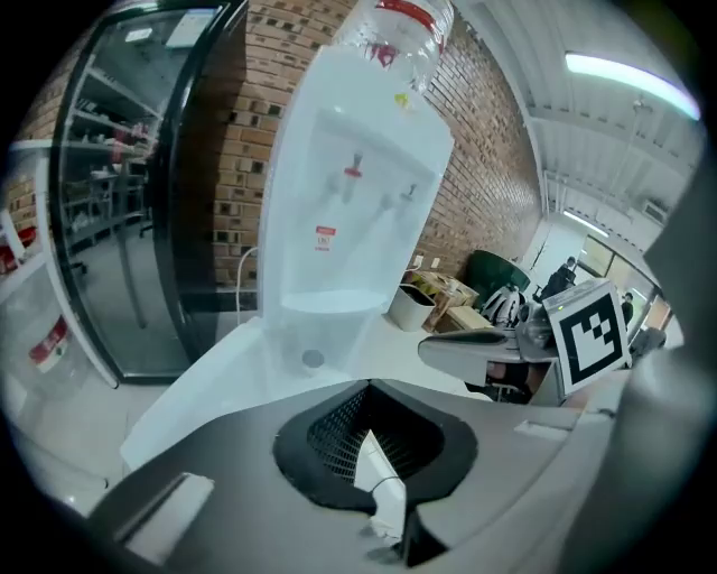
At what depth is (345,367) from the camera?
546 mm

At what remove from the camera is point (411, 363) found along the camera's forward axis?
2.641 feet

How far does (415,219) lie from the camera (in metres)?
0.301

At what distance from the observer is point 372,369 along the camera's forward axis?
71.1 cm

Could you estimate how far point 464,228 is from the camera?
1332 millimetres

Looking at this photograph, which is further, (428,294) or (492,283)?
(492,283)

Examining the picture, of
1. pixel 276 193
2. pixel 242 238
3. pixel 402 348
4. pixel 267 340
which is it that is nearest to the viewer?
pixel 276 193

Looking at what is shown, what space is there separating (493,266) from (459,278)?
442mm

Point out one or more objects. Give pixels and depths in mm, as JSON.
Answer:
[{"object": "dispenser", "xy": [347, 202], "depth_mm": 231}]

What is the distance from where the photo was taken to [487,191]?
1.234m

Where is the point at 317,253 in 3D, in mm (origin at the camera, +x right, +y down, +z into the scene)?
(-71, -56, 265)

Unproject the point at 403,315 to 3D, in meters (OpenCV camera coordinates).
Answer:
(0.257, 0.165, 1.001)

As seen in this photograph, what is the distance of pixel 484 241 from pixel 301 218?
214.6 cm

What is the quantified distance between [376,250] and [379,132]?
0.193 m

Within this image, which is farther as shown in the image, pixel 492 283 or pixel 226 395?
pixel 492 283

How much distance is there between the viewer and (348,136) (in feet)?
0.555

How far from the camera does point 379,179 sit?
224mm

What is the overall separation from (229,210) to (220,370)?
631mm
